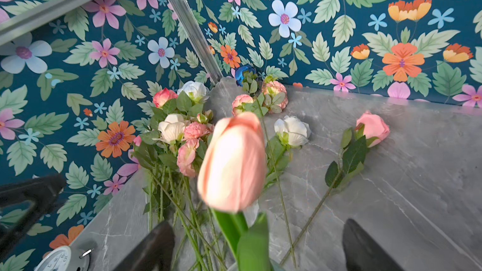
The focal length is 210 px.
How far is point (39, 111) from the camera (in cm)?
48.2
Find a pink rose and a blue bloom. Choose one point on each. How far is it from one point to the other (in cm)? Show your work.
Pink rose: at (375, 127), depth ~ 38.7 cm
Blue bloom: at (440, 17), depth ~ 35.2 cm
Gap across the image ~ 19.3 cm
Depth gap = 38.7 - 35.2 = 3.5 cm
Straight-line distance = sqrt(gap across the image**2 + depth gap**2) = sqrt(19.3**2 + 3.5**2) = 19.6 cm
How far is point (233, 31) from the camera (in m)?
0.64
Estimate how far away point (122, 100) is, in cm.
61.2
